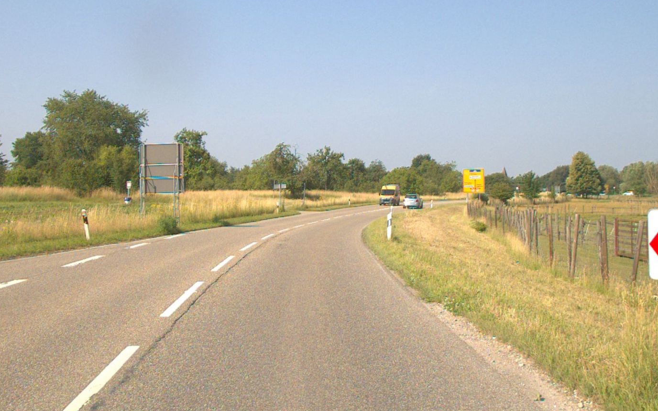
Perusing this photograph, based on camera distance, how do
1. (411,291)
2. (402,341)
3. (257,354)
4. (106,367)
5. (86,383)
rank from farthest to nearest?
(411,291) → (402,341) → (257,354) → (106,367) → (86,383)

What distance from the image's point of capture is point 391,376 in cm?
669

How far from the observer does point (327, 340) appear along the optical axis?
8270mm

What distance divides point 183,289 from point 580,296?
7.38m

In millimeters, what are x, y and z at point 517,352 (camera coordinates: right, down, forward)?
(1857, 1382, 7715)

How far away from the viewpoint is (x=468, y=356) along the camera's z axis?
7719 mm

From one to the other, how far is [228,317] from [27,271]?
7492 millimetres

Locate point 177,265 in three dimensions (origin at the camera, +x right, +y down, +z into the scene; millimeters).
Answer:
(-3335, 1258, 16900)

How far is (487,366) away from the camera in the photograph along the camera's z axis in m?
7.17

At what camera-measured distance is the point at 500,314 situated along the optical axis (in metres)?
9.44

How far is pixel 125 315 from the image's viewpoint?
31.9 ft

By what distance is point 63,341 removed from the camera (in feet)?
26.5

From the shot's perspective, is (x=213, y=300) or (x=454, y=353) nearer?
(x=454, y=353)

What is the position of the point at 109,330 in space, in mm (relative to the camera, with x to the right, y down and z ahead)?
(-2472, 1347, 8605)

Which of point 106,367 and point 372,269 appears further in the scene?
point 372,269

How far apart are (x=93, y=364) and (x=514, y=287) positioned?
9.11 meters

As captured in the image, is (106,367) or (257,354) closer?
(106,367)

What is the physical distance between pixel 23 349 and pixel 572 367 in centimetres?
512

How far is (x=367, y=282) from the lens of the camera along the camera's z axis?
1409 centimetres

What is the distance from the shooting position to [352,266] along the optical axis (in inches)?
673

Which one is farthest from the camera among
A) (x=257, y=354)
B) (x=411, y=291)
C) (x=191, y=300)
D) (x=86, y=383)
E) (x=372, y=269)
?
(x=372, y=269)

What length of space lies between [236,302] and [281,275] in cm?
409

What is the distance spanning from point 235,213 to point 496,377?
44650 mm
